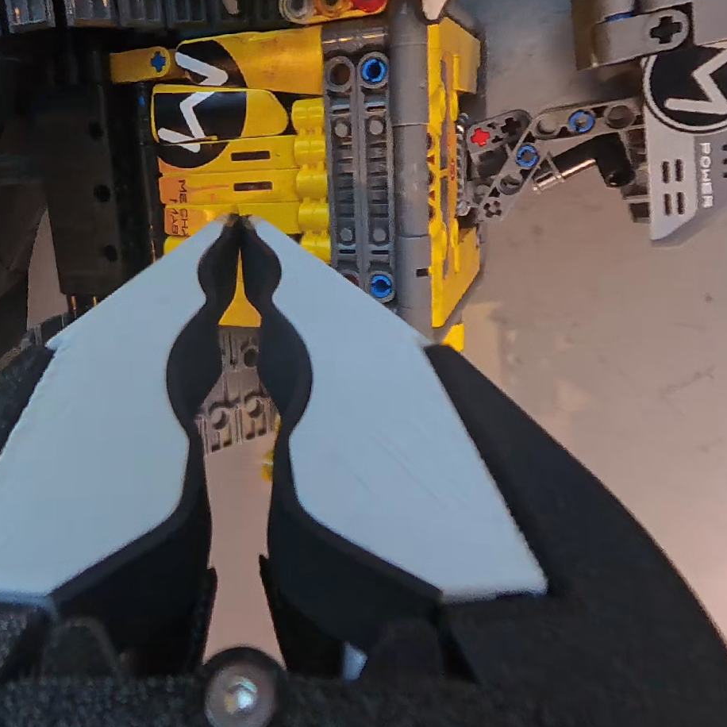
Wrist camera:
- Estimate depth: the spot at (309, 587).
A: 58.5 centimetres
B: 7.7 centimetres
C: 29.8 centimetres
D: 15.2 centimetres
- B
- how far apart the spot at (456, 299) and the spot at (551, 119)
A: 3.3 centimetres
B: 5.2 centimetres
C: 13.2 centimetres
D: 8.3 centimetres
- B
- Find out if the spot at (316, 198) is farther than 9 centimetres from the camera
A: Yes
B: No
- A
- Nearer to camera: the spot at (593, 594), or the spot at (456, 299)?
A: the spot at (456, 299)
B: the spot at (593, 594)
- B
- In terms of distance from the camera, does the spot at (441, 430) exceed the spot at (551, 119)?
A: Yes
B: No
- B
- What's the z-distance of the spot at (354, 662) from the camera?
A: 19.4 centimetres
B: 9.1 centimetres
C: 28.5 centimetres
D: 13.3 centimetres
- C
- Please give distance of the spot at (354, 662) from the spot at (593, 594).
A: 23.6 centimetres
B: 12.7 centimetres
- A
